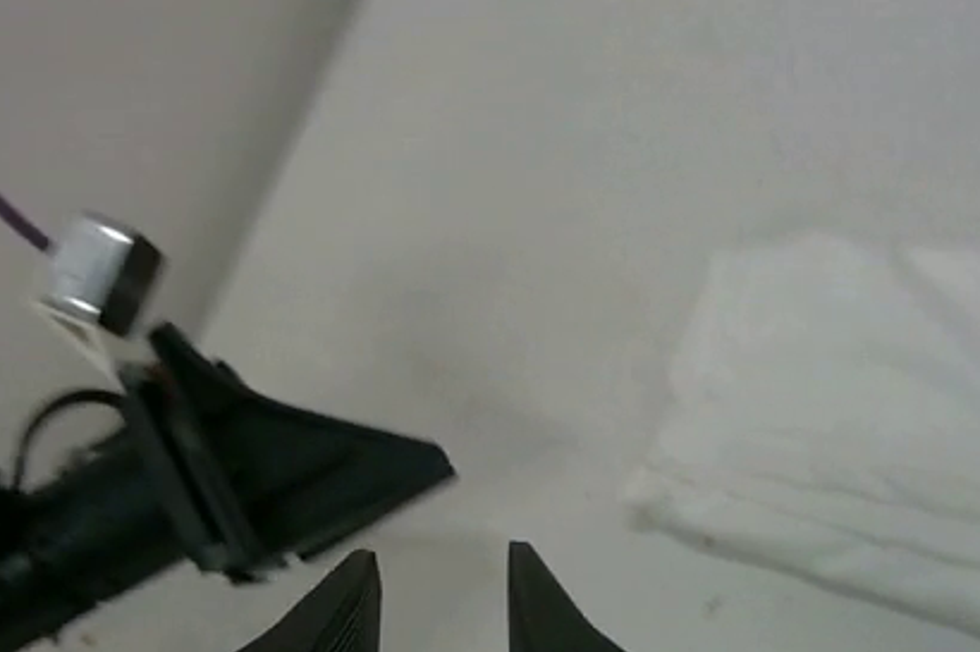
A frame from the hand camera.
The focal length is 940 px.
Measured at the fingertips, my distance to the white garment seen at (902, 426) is 25.8 centimeters.
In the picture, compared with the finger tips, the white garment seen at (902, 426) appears higher.
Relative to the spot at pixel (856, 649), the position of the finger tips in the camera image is higher.
